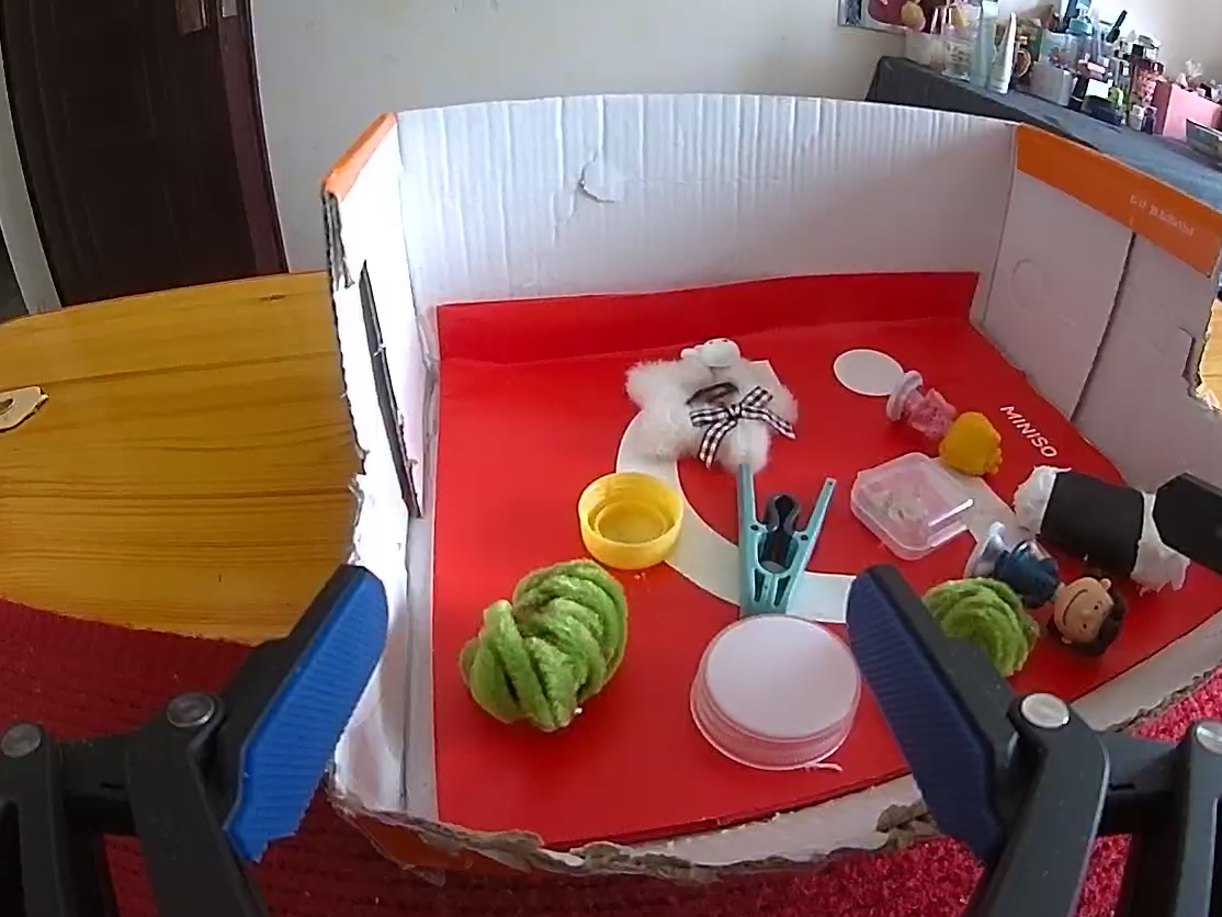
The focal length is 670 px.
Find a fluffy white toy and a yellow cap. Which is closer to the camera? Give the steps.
Fluffy white toy: at (714, 406), depth ≈ 23.4 cm
Yellow cap: at (629, 518), depth ≈ 20.3 cm
Comparison: 20.3 < 23.4
Answer: yellow cap
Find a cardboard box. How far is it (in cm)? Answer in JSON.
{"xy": [703, 181], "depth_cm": 25.9}
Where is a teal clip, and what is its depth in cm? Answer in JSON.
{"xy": [780, 543], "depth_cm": 18.5}
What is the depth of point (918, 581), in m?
0.181
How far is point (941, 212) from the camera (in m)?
0.278
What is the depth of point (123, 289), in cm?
112.7
